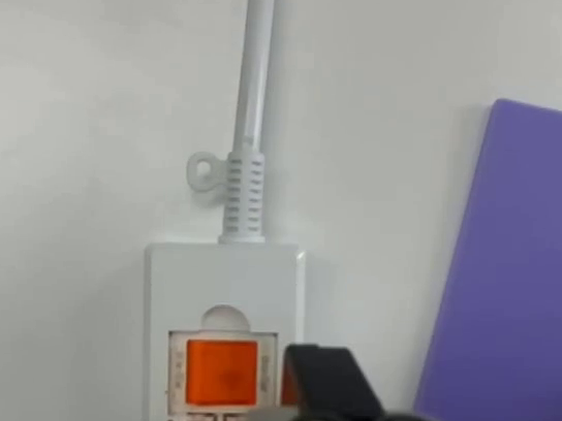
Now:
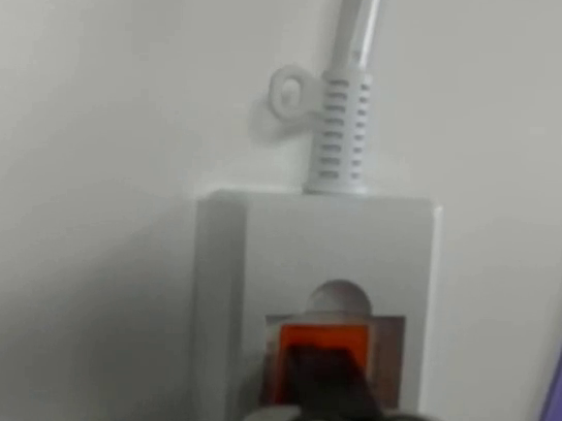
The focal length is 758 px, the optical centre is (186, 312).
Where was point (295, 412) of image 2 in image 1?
on the gripper
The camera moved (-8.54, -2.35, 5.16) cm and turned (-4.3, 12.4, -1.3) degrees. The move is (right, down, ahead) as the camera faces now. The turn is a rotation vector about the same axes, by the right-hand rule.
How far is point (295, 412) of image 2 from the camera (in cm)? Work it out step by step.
Match in image 1: it moves with the camera, so can't triangulate
Depth ~ 14.1 cm
